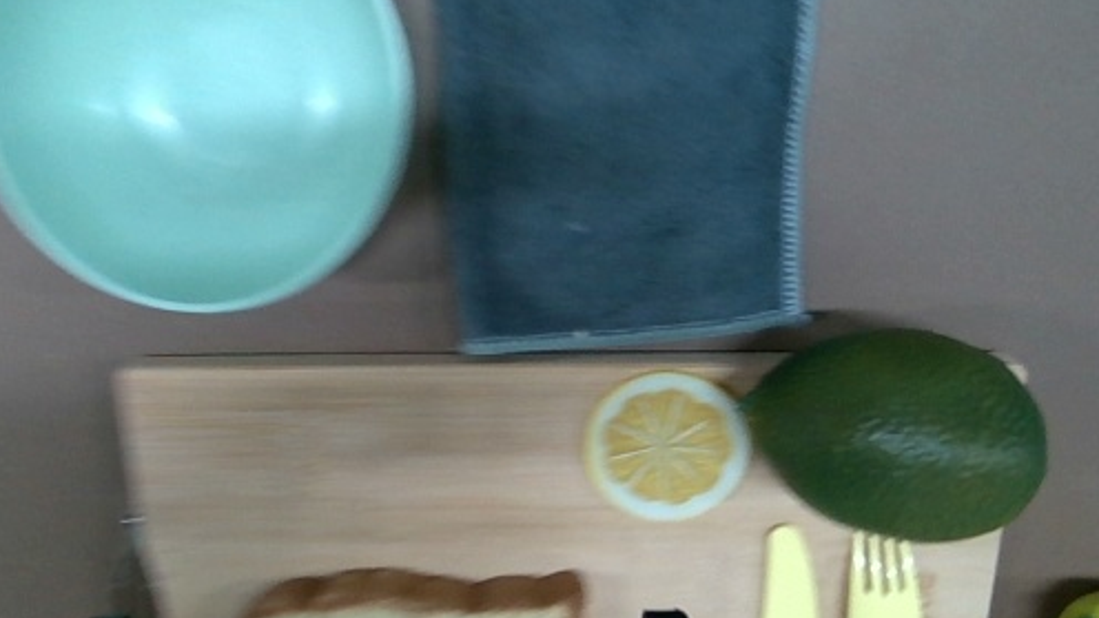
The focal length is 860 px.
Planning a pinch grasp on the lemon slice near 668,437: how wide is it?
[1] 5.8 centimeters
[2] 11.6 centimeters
1
